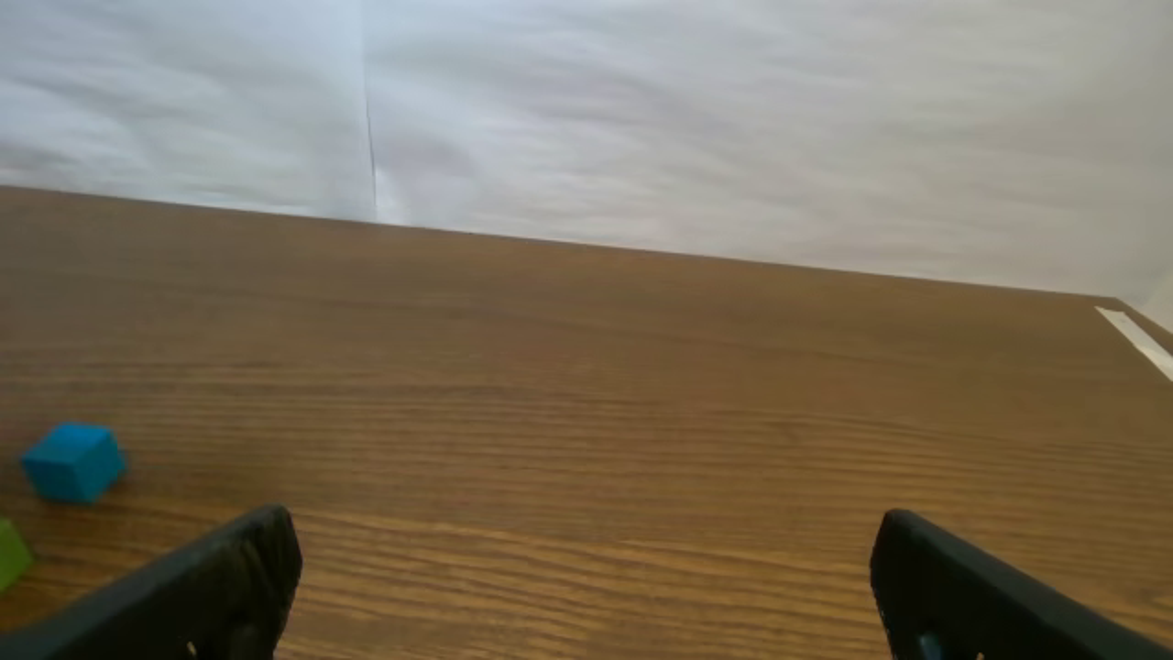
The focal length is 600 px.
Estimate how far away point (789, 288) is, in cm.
59.3
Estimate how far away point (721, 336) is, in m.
0.500
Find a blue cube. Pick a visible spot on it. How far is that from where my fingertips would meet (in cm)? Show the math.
Where the fingertips would meet: pixel (585, 520), depth ≈ 9.9 cm
Blue cube: pixel (74, 461), depth ≈ 29.1 cm
Forward = object depth - fingertip depth = 29.1 - 9.9 = 19.2 cm
Right of the fingertips ≈ -24.9 cm
Down from the fingertips ≈ 3.0 cm
Total distance = sqrt(forward^2 + right^2 + down^2) = sqrt(19.2^2 + (-24.9)^2 + 3.0^2) = 31.6 cm
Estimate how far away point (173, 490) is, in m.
0.312
